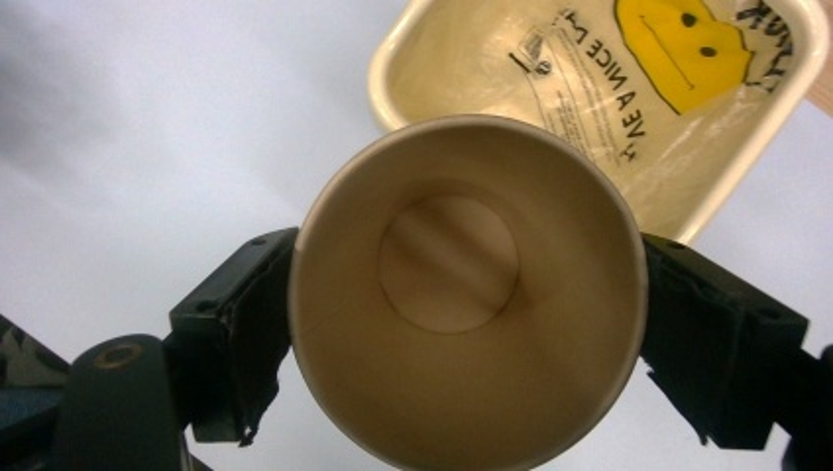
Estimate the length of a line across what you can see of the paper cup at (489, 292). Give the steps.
Physical size ≈ 6.8 cm
Endpoints: (291, 292), (645, 292)
Apparent size = 645 - 291 = 354 px
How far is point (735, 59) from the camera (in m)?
0.219
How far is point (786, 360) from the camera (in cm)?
6.5
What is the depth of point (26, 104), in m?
0.321
